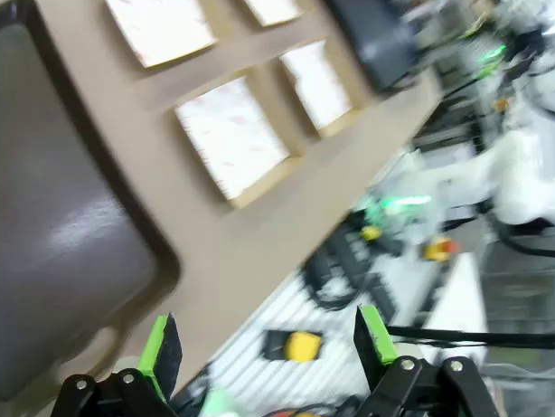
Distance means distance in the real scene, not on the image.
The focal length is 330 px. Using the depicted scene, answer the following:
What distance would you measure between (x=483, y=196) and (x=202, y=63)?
70.3 cm

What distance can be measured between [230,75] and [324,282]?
1.481 ft

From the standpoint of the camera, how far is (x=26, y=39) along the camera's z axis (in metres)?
0.253

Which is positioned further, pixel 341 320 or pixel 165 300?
pixel 341 320

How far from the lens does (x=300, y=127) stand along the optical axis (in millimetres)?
481

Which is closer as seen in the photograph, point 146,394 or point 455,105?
point 146,394

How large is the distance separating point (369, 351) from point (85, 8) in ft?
1.453

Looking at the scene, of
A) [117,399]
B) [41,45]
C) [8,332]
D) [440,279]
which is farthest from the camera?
[440,279]

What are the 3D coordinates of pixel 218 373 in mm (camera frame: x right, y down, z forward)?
(-101, 280, 503)

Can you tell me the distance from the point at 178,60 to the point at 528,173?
710 millimetres

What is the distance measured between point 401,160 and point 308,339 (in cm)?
56.9

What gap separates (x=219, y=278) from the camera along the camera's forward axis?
0.381m

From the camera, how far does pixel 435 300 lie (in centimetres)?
94.1

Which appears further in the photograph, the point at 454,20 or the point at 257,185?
the point at 454,20

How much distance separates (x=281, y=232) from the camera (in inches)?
17.46

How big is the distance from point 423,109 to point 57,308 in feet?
2.687

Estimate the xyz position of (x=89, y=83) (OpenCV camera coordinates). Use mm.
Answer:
(-208, -139, 304)

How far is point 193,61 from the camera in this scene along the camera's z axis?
383mm

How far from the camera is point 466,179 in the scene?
0.718 metres

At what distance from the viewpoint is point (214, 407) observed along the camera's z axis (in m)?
0.477

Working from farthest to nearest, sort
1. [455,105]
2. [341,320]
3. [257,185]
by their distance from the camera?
[455,105] > [341,320] > [257,185]

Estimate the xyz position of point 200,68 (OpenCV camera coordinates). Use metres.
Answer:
(-0.099, -0.180, 0.387)

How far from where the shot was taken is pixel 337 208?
1.683 ft
